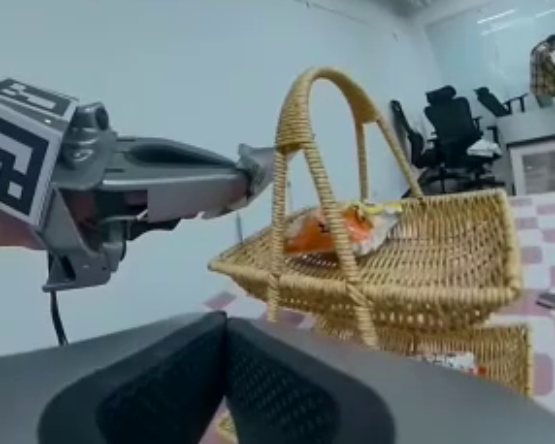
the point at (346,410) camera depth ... 0.06 meters
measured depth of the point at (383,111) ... 2.94 meters
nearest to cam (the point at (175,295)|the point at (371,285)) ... the point at (371,285)
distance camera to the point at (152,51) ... 1.09 meters
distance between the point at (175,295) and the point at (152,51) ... 1.11 meters
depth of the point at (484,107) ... 4.09 meters
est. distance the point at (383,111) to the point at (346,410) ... 3.31 meters
